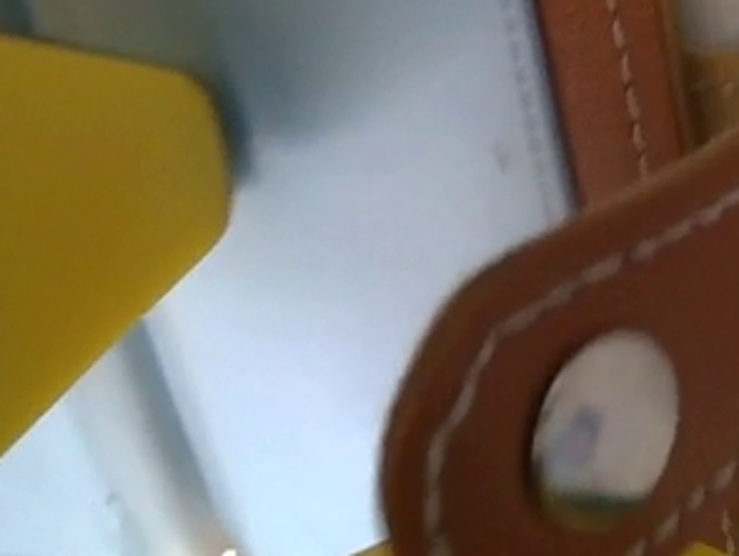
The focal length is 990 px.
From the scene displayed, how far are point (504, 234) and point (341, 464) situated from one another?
0.039 metres

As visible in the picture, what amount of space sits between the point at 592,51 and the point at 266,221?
4.2 cm

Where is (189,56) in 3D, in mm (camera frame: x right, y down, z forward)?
(-18, -23, 102)

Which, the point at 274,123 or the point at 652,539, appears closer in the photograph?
the point at 652,539

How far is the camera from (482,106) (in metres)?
0.087

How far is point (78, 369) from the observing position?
79 mm

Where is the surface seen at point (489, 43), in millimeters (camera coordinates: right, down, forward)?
(10, -20, 84)

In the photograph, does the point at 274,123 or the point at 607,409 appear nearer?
the point at 607,409

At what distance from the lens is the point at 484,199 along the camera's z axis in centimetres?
9.1

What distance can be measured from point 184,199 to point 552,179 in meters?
0.033

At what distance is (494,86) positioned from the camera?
0.280 ft

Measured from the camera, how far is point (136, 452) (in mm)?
132

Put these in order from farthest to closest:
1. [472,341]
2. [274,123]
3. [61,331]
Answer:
[274,123]
[61,331]
[472,341]

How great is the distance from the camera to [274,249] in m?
0.108

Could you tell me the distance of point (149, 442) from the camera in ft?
0.432

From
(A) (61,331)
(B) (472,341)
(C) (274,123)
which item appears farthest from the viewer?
(C) (274,123)

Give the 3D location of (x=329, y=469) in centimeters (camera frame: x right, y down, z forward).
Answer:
(-0.4, 2.2, 11.8)

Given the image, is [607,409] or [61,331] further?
[61,331]

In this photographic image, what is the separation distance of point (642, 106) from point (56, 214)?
46mm

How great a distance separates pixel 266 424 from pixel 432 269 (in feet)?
0.115

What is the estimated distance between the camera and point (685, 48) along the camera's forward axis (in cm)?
7.8

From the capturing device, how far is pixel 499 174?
0.292ft
